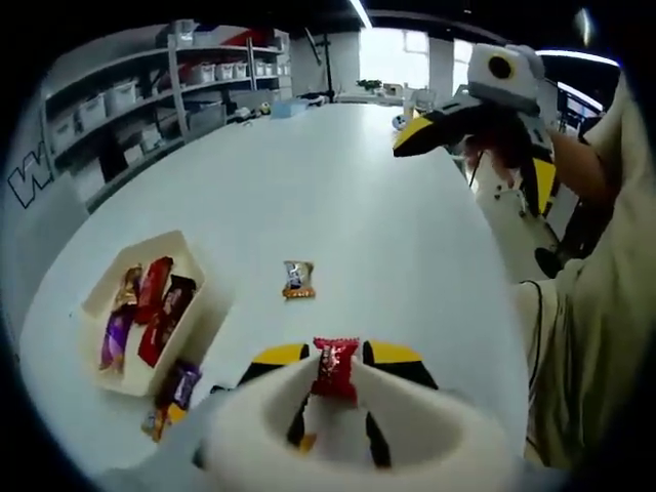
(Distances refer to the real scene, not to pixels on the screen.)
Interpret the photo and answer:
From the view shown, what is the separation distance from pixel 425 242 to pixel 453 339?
0.12 meters

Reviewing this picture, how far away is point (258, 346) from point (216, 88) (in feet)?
11.87

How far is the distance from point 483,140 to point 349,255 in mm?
188

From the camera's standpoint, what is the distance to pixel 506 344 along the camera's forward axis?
0.13 m

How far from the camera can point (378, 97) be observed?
2.49 m

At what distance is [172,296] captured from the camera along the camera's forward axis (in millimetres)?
158

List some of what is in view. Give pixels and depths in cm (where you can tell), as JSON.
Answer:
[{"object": "white table", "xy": [390, 226], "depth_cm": 25.0}, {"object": "broad white counter", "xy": [379, 195], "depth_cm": 30.5}, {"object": "small red foil-wrapped candy", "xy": [334, 368], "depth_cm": 11.8}, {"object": "cream open tray", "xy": [201, 269]}, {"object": "purple wrapper", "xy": [180, 386], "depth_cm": 10.8}]

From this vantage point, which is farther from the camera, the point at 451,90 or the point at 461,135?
the point at 451,90

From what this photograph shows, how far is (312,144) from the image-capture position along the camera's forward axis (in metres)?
0.52

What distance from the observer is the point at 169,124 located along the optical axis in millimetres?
1748

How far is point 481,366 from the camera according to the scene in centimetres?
12.0

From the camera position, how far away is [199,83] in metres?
1.61

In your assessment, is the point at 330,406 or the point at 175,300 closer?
the point at 330,406

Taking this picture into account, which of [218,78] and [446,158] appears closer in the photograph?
[446,158]

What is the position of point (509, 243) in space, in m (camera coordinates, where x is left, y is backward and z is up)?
(-1.360, -1.248, 0.029)

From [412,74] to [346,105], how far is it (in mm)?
4059

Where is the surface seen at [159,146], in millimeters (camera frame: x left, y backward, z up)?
(1768, -1488, 1031)

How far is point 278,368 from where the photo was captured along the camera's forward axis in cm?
7.7
